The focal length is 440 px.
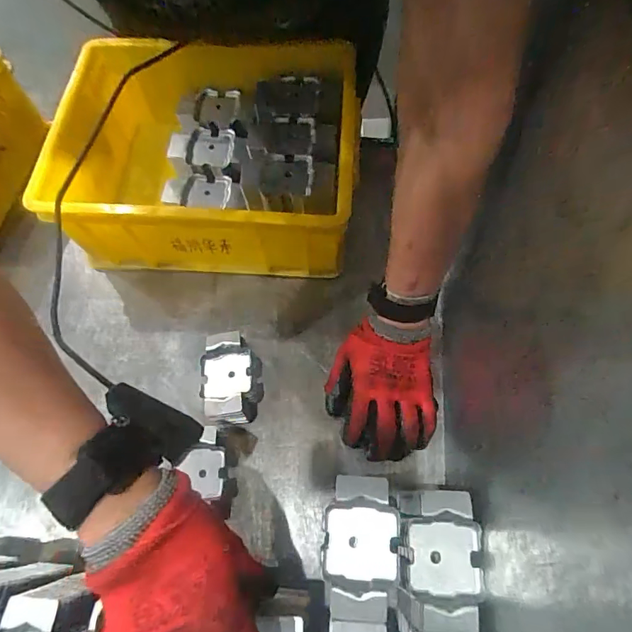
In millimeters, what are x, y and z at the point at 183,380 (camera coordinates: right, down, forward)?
(-151, 74, 499)

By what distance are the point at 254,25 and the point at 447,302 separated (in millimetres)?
416

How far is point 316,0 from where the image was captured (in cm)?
54.5

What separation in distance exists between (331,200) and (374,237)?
121 millimetres

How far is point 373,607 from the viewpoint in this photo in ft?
0.958

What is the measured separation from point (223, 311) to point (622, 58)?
0.433m

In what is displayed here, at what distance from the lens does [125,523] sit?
10.01 inches

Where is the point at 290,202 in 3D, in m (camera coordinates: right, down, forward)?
(-0.028, -0.125, 0.481)

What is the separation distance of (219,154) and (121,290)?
0.208 meters

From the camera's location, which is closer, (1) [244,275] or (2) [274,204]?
(2) [274,204]

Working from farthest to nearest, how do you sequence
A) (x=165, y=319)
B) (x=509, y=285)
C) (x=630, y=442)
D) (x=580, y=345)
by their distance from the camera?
1. (x=165, y=319)
2. (x=509, y=285)
3. (x=580, y=345)
4. (x=630, y=442)

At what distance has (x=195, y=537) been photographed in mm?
262

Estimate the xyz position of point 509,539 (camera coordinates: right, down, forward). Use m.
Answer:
(0.120, 0.138, 0.270)

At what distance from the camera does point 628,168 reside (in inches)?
7.13

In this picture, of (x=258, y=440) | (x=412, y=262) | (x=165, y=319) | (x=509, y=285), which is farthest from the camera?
(x=165, y=319)

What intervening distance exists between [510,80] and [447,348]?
28.1 centimetres

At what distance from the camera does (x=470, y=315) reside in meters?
0.416

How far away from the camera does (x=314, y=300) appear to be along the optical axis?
0.530 metres

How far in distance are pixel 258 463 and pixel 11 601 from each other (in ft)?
0.721

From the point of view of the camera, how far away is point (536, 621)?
0.231 metres

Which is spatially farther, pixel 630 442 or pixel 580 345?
pixel 580 345

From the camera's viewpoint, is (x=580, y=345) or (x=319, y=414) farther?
(x=319, y=414)

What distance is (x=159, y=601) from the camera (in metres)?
0.248
